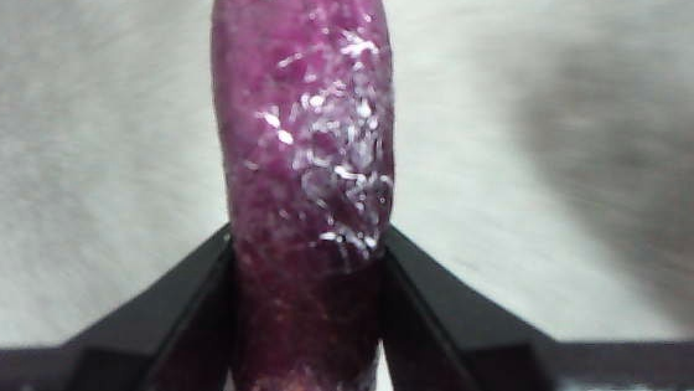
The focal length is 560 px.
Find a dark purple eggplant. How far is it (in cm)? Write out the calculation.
Position in the image: (299, 123)
Endpoints: (224, 173), (393, 166)
Size in pixels = sqrt((393 - 224)^2 + (173 - 166)^2) = 169 px
Actual size ≈ 3.0 cm
Depth = focal length * actual size / size in pixels = 560 * 3.0 / 169 = 9.9 cm
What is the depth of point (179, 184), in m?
0.258
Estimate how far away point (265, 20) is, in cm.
9.3
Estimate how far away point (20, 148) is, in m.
0.245
